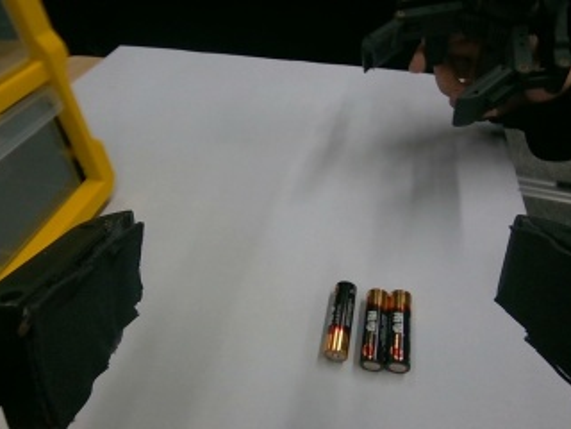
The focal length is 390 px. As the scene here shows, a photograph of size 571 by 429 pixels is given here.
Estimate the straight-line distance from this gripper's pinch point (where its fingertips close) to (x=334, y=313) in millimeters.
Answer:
135

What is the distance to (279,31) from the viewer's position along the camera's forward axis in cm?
56.2

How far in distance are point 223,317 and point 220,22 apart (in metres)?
0.480

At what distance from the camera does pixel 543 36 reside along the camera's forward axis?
0.845ft

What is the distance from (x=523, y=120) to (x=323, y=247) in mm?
234

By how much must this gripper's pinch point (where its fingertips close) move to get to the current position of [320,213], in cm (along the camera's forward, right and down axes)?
(20.0, 1.9, -0.8)

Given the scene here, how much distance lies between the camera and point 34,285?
2.41 inches

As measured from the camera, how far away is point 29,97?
0.761ft

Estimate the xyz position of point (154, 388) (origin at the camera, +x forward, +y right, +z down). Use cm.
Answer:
(21.4, -7.3, 9.7)

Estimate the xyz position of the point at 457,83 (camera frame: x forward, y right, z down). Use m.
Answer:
(0.325, 0.145, -0.110)

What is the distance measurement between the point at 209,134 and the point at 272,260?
0.565ft

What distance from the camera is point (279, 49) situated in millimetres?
576

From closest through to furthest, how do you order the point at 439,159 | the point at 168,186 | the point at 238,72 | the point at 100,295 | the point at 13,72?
the point at 100,295, the point at 13,72, the point at 168,186, the point at 439,159, the point at 238,72

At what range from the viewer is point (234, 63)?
50.7 cm

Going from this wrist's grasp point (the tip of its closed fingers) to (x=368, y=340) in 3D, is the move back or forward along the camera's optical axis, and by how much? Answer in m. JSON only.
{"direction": "forward", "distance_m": 0.110}

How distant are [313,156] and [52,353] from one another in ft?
1.053

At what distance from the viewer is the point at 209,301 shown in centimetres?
25.4

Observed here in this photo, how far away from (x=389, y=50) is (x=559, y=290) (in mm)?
262

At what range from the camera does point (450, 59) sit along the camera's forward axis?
32.5 centimetres

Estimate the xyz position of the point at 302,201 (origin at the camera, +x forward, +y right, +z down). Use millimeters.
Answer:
(324, 14, -11)

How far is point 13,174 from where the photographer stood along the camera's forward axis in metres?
0.236

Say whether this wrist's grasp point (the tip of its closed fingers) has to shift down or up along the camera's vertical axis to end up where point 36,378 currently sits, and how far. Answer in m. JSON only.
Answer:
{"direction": "down", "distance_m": 0.017}

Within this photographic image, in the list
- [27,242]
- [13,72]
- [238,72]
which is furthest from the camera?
[238,72]

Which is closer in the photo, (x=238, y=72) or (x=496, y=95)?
(x=496, y=95)

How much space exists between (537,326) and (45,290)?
0.307 feet

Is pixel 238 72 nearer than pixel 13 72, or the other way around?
pixel 13 72

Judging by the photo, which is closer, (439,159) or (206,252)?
(206,252)
